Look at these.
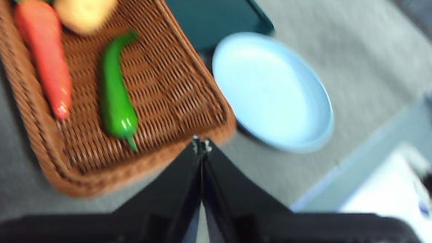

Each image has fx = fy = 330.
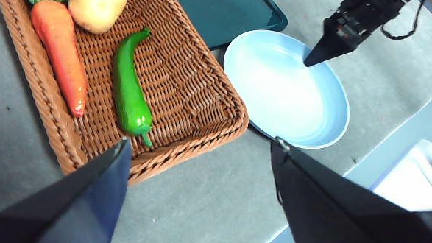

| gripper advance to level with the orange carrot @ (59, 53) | 209 mm |
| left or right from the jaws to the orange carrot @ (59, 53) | Left |
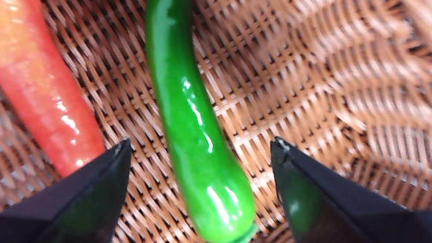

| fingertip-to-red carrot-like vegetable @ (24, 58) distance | 83 mm |
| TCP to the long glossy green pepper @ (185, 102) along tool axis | 19 mm |
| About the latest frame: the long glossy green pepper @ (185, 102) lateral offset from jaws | 7 mm left |
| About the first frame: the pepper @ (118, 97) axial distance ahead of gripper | 196 mm |
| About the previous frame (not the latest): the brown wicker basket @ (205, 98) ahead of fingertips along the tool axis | 241 mm |
